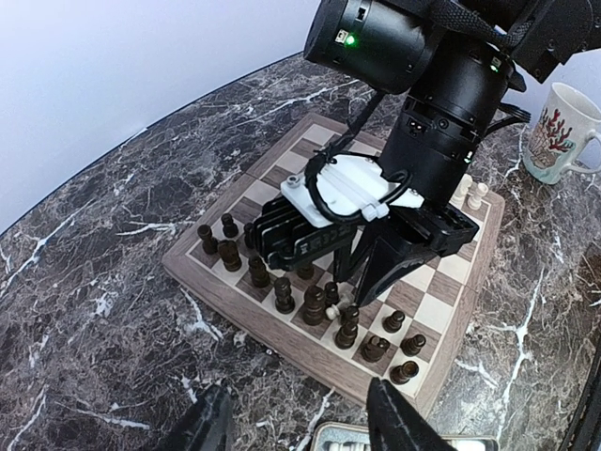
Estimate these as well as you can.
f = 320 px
Lateral offset, tool tip to the chessboard at (437, 296)?
A. left: 0.131 meters B. right: 0.131 meters
Answer: B. right: 0.131 meters
How far must I push the gripper forward so the fingertips line up with the chessboard at (437, 296)?
A. 0.315 meters B. 0.163 meters
Answer: B. 0.163 meters
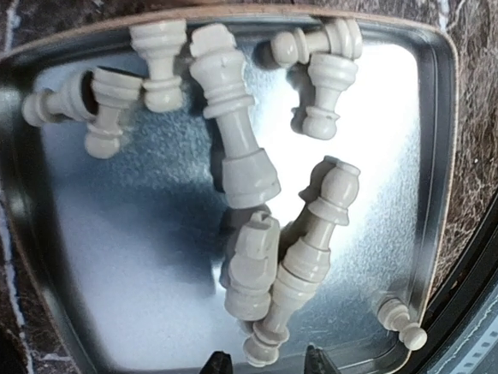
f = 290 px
Lateral offset, tool tip to the grey tray at (120, 235)?
A. right: 0.055 meters B. left: 0.055 meters
Answer: B. left: 0.055 meters
How far must I push the gripper forward so the fingertips line up with the grey tray at (120, 235)?
A. 0.013 meters B. 0.007 meters C. 0.024 meters
Answer: C. 0.024 meters
